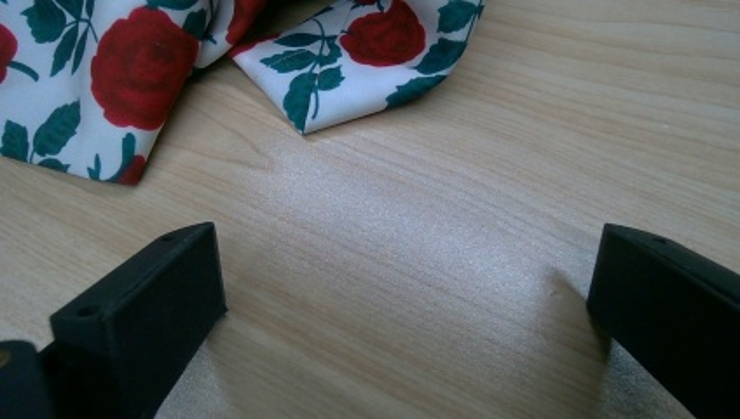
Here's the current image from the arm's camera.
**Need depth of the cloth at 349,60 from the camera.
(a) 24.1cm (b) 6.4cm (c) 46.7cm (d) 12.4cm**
d

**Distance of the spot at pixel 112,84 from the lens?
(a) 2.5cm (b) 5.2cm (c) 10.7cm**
c

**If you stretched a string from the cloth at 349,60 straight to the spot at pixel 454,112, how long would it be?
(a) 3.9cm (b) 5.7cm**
a

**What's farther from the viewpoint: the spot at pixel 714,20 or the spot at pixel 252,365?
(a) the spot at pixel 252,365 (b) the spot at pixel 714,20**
b

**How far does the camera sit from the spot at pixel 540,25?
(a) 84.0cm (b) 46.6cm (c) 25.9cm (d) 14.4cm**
d

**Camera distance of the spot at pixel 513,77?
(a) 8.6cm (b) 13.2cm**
b

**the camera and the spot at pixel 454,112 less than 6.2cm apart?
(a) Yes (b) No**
b

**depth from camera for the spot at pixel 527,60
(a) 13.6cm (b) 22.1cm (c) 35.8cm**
a

